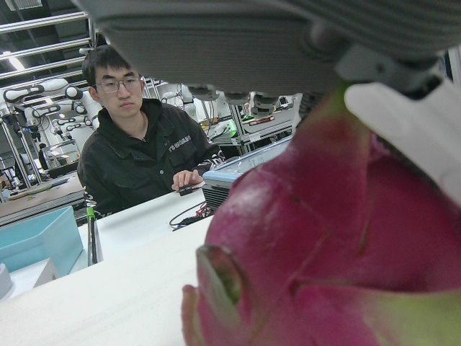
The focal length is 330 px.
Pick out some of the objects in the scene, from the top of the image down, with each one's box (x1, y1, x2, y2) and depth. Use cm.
eyeglasses: [94, 76, 140, 93]; 111.5 cm
blue-gray electronic device: [202, 136, 292, 210]; 64.4 cm
light blue plastic bin: [0, 207, 83, 276]; 61.7 cm

